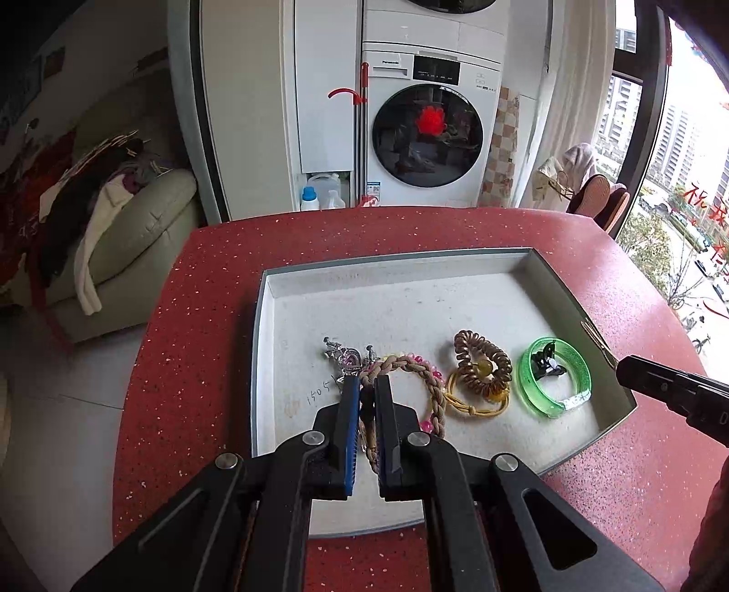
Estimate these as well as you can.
* **est. distance the surface at x=327, y=314 to the surface at x=194, y=153:** 36.0 in
* **closest to lens, the surface at x=576, y=232 or the surface at x=560, y=198:** the surface at x=576, y=232
* **further back: the surface at x=365, y=487 or the surface at x=195, y=120:** the surface at x=195, y=120
* **extra camera distance the surface at x=229, y=177 compared to the surface at x=327, y=314:** 22.1 in
* **sensor-to-surface at x=194, y=153 distance:** 28.3 in
* **distance from the surface at x=365, y=487 to the surface at x=560, y=198:** 44.6 in
